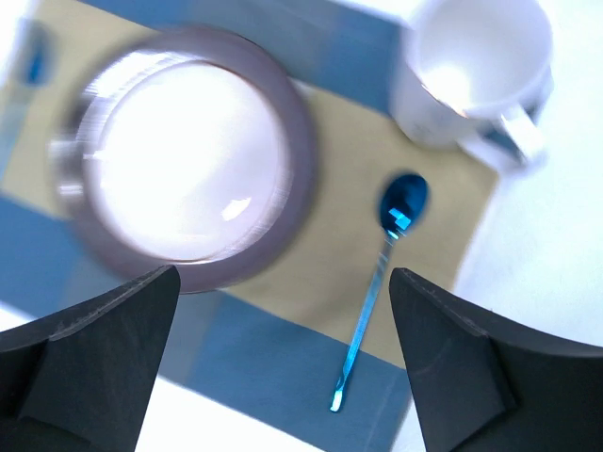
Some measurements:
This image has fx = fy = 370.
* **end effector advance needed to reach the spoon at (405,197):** 14.0 cm
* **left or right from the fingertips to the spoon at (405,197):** right
